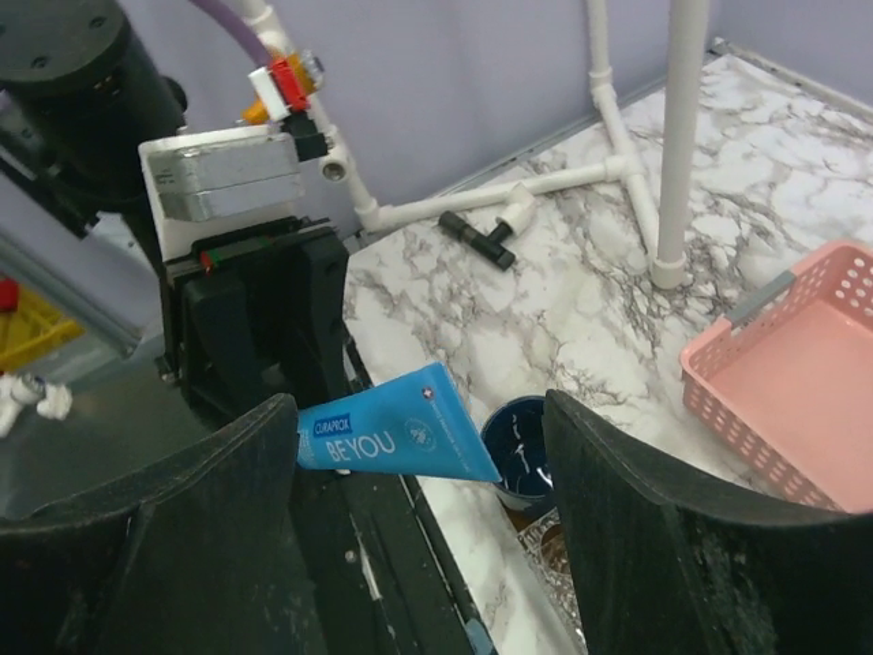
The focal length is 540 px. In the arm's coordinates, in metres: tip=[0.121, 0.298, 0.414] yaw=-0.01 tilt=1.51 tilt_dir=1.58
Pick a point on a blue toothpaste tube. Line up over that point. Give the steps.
Blue toothpaste tube: pixel (407, 423)
Spot straight below the gripper: (453, 458)
Gap right in the picture ≈ -0.016 m
Gap up in the picture ≈ 0.014 m
Picture right, in the arm's axes = (cos(yaw), sin(yaw)) = (cos(-0.01), sin(-0.01)) = (1.000, -0.010)
Picture up, in the arm's axes = (-sin(yaw), cos(yaw)) = (0.010, 1.000)
Move = gap right × picture right + gap up × picture up = -0.016 × (1.000, -0.010) + 0.014 × (0.010, 1.000) = (-0.016, 0.014) m
Target = tip + move = (0.121, 0.298) + (-0.016, 0.014) = (0.105, 0.312) m
Distance to move = √((-0.016)² + 0.014²) = 0.021 m
Lined up before moving (within 0.02 m)? 0.021 ≥ 0.02, so no
